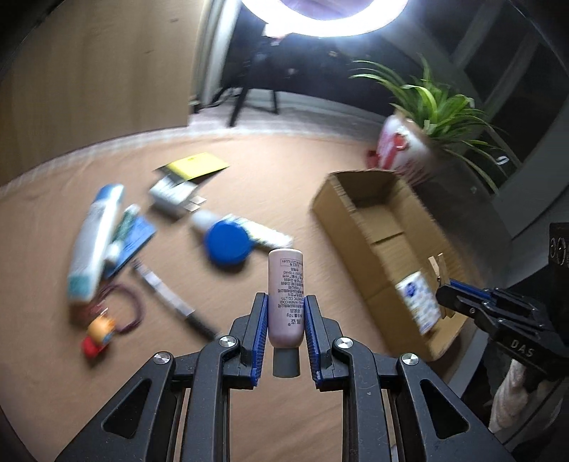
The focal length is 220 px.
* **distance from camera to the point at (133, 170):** 9.9 inches
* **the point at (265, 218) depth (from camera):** 10.9 inches
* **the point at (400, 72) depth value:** 20.2 inches
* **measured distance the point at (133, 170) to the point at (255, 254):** 8.7 inches
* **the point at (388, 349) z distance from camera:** 8.8 inches
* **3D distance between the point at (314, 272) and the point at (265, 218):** 3.6 inches
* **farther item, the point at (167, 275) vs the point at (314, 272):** the point at (314, 272)
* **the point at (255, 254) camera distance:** 9.7 inches
